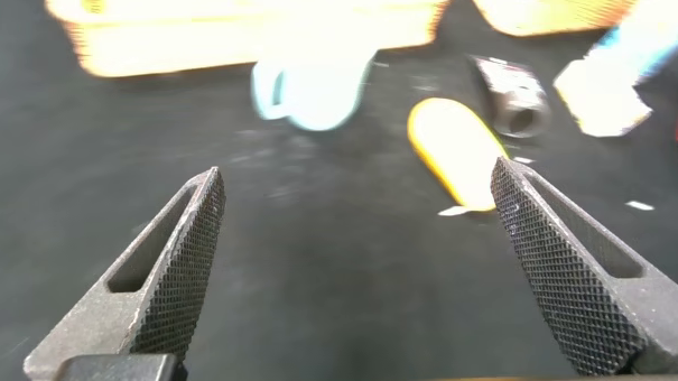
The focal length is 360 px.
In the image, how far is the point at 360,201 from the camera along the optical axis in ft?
1.111

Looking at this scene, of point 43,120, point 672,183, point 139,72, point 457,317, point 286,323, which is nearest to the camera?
point 286,323

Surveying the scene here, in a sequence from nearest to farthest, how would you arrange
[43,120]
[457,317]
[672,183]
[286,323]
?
[286,323], [457,317], [43,120], [672,183]

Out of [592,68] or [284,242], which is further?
[592,68]

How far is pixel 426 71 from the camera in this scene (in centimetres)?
43.8

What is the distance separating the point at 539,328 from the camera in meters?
0.308

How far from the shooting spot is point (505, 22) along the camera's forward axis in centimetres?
48.9

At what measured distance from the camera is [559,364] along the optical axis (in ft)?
0.974

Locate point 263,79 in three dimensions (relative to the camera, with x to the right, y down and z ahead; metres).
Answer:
(-0.060, -0.089, 0.287)

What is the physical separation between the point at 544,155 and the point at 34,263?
48.7cm

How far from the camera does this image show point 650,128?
1.481 ft

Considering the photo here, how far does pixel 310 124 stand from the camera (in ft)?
1.152

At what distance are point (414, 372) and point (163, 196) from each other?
25.0cm

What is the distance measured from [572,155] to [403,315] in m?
0.277

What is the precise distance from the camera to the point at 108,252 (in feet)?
0.916

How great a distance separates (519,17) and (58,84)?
54.9 cm

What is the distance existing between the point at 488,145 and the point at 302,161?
0.174 m

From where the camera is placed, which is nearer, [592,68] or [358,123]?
[358,123]

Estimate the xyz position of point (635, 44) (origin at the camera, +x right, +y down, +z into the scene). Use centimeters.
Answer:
(37.2, -18.3, 45.9)

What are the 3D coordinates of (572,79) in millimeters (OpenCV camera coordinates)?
(288, -138, 451)

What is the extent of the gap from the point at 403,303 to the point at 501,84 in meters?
0.263

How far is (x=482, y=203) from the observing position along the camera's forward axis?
1.066 feet

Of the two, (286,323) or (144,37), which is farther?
(144,37)
